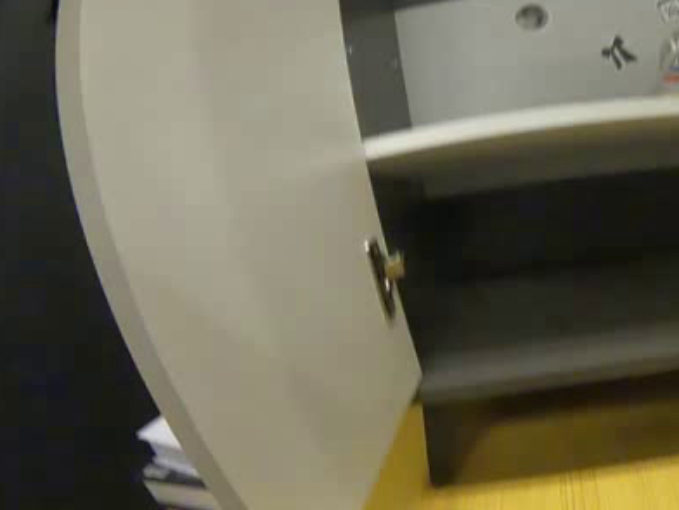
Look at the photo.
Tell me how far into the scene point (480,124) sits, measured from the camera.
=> 362 millimetres, roughly.
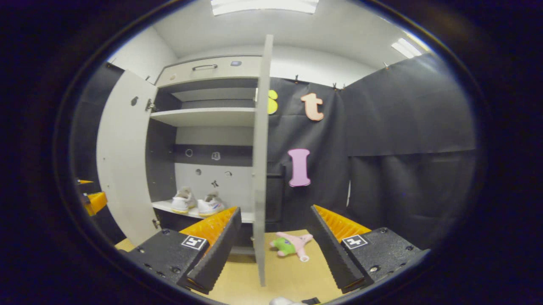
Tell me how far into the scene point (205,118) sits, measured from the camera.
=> 517 millimetres, roughly.
